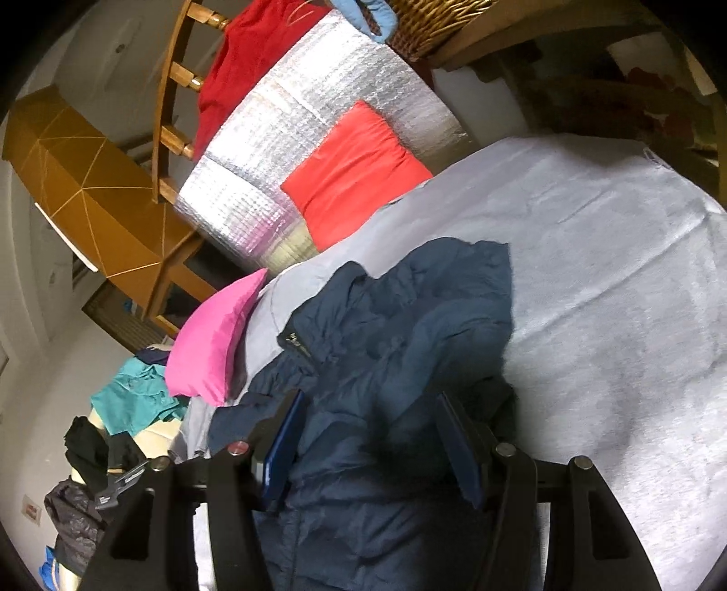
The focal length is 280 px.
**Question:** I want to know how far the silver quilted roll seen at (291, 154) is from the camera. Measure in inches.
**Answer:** I'd estimate 30.4 inches.

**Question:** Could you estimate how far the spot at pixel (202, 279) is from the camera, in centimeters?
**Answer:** The spot at pixel (202, 279) sits about 88.9 centimeters away.

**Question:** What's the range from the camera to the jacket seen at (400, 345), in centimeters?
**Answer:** Roughly 21.3 centimeters.

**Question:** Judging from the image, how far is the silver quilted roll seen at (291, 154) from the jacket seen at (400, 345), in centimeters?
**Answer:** ~83.5 centimeters

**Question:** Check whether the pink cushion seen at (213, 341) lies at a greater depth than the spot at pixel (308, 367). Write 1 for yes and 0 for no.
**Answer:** 1

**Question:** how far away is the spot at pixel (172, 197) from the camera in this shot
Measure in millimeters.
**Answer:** 852 millimeters or so.

